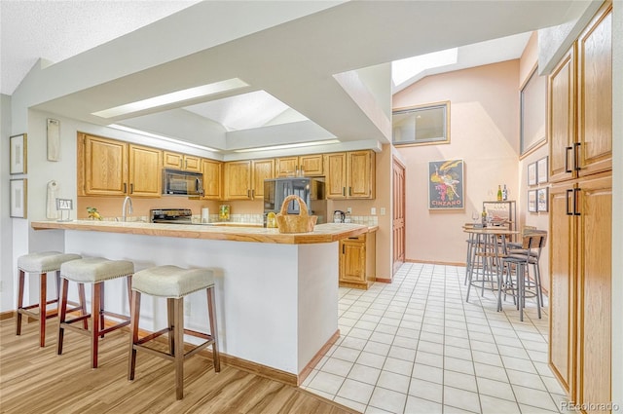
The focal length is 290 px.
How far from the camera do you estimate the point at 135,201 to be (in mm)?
4309

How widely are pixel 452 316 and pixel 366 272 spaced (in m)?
1.36

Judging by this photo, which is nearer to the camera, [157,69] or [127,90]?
[157,69]

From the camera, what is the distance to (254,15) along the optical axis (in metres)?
1.65

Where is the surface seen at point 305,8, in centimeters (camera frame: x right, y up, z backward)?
(-3, 105, -151)

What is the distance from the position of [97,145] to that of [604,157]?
183 inches

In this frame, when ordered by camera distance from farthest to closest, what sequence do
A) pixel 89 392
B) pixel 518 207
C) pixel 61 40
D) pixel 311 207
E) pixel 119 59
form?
pixel 518 207, pixel 311 207, pixel 61 40, pixel 119 59, pixel 89 392

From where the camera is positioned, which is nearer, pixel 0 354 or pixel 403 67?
pixel 0 354

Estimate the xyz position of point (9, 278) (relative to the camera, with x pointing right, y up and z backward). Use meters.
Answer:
(-3.27, -0.77, -3.09)

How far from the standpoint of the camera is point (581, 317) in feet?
5.08

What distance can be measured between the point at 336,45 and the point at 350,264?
3252 millimetres

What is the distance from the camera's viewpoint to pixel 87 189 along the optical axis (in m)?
3.45

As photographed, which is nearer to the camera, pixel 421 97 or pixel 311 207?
pixel 311 207

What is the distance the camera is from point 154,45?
80.2 inches

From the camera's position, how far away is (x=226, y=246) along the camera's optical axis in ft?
7.20

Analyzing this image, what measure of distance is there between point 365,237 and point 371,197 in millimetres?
654

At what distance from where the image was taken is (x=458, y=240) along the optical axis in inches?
231

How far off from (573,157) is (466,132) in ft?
15.5

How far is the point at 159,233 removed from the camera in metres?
2.09

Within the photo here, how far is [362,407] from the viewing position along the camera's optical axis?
5.64 feet

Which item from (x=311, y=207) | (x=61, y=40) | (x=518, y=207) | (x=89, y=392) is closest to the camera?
(x=89, y=392)

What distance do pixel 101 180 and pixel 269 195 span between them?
2.29 meters

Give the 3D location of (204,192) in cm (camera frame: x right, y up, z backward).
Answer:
(-194, 27, -521)
